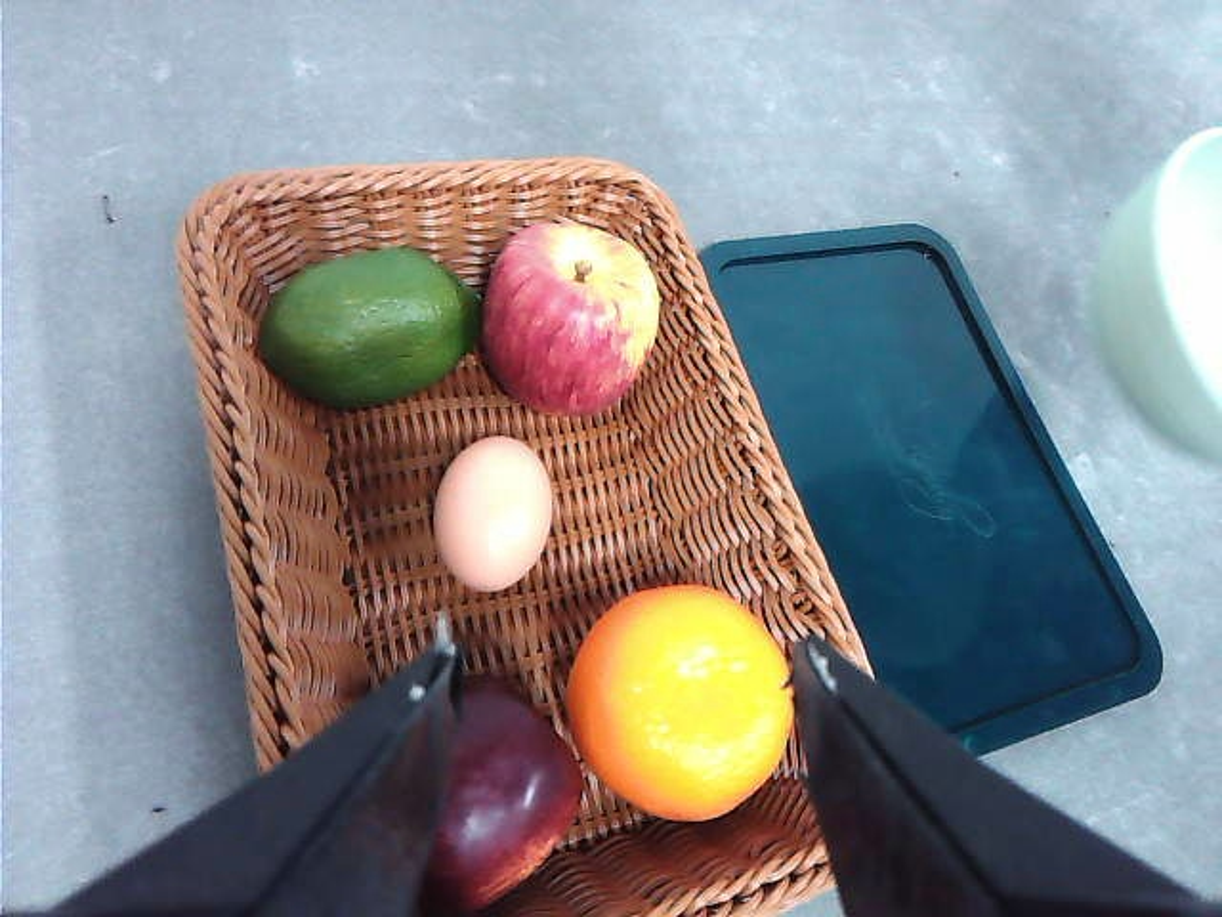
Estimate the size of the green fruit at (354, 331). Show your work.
True span ≈ 8.3 cm
Edge pixels: (263, 354), (477, 300)
Span in pixels = √((477 - 263)² + (354 - 300)²) = 221 px
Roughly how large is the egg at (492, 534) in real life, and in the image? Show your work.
True span ≈ 5.8 cm
Edge pixels: (492, 438), (492, 591)
Span in pixels = 591 - 438 = 153 px
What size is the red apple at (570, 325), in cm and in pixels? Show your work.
True span ≈ 7.5 cm
Edge pixels: (570, 224), (570, 413)
Span in pixels = 413 - 224 = 189 px
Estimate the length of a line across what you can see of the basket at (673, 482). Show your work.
True span ≈ 19.8 cm
Edge pixels: (217, 486), (755, 401)
Span in pixels = √((755 - 217)² + (486 - 401)²) = 545 px
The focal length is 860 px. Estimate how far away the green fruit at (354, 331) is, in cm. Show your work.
Depth = focal length × true span / span in pixels = 860 × 8.3 / 221 = 32.3 cm
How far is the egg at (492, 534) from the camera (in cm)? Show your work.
Depth = focal length × true span / span in pixels = 860 × 5.8 / 153 = 32.6 cm
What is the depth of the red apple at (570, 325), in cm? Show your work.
Depth = focal length × true span / span in pixels = 860 × 7.5 / 189 = 34.1 cm
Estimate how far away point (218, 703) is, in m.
0.31
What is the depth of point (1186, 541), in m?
0.46
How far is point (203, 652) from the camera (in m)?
0.31
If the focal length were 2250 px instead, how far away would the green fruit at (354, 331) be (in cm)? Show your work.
Depth = focal length × true span / span in pixels = 2250 × 8.3 / 221 = 84.5 cm
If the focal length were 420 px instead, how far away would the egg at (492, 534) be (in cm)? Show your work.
Depth = focal length × true span / span in pixels = 420 × 5.8 / 153 = 15.9 cm
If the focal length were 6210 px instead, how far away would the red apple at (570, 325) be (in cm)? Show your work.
Depth = focal length × true span / span in pixels = 6210 × 7.5 / 189 = 246.4 cm
